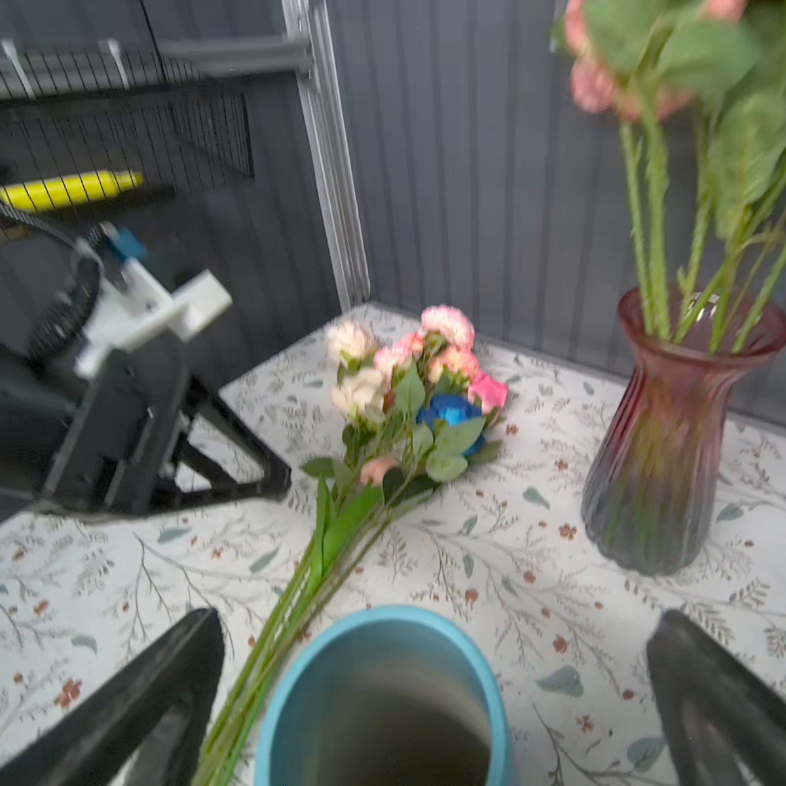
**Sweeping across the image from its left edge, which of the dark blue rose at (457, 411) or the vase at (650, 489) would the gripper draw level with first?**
The dark blue rose.

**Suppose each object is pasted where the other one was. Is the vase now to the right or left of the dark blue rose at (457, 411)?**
Left.

